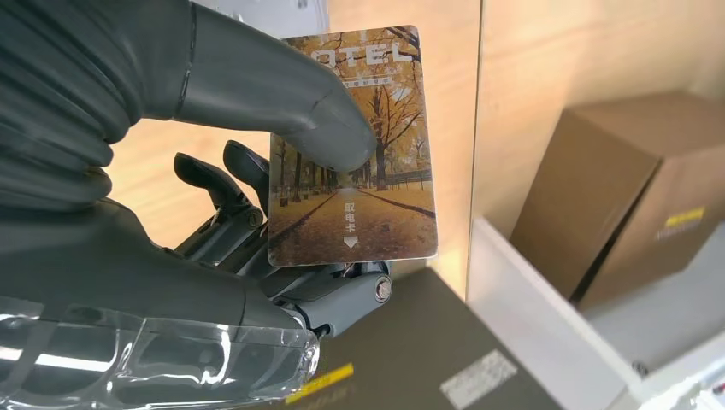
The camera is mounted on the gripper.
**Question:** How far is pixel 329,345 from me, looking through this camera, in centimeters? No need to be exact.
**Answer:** 44cm

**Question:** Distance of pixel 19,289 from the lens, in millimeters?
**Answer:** 68mm

